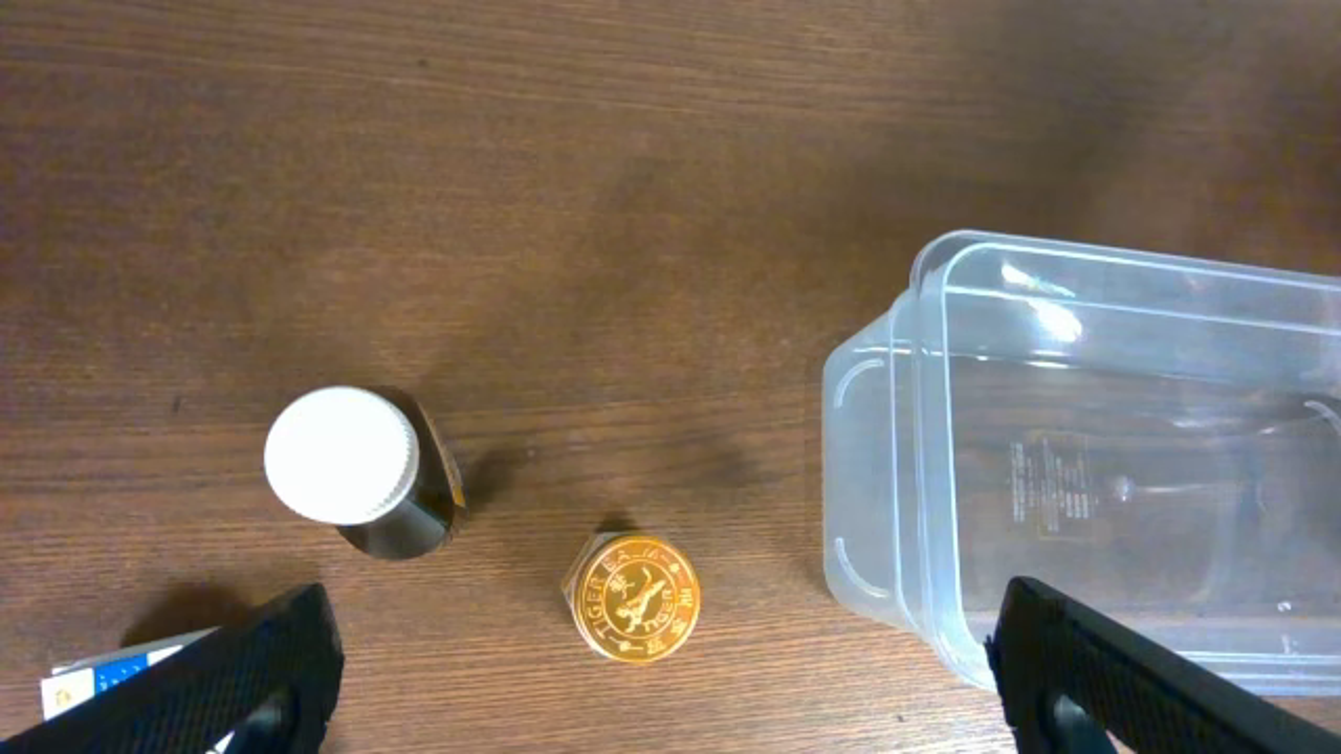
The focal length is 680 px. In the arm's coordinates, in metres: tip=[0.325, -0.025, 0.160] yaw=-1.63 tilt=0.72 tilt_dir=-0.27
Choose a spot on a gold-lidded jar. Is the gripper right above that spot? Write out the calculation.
Gold-lidded jar: pixel (640, 597)
Where the gripper would land: (595, 580)
Offset right in the image ≈ 0.014 m
Offset up in the image ≈ -0.005 m
Image right, in the arm's axes = (cos(yaw), sin(yaw)) = (cos(-1.63), sin(-1.63)) = (-0.059, -0.998)
Image up, in the arm's axes = (-sin(yaw), cos(yaw)) = (0.998, -0.059)
Move = offset right × image right + offset up × image up = 0.014 × (-0.059, -0.998) + (-0.005) × (0.998, -0.059) = (-0.006, -0.014) m
Goal = tip + move = (0.325, -0.025) + (-0.006, -0.014) = (0.319, -0.039) m
Distance to move = √((-0.006)² + (-0.014)²) = 0.015 m
Lined up (within 0.02 m)? 0.015 < 0.02, so yes
